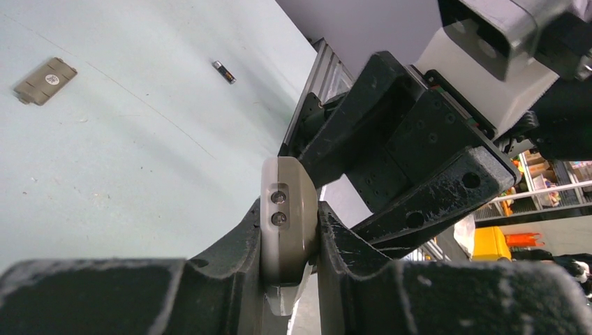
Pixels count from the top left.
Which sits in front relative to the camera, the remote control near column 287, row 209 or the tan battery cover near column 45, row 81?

the remote control

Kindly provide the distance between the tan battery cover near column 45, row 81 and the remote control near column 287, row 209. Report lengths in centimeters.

around 34 centimeters

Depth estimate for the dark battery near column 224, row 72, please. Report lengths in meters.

around 0.48 meters

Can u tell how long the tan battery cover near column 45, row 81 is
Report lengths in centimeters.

around 6 centimeters

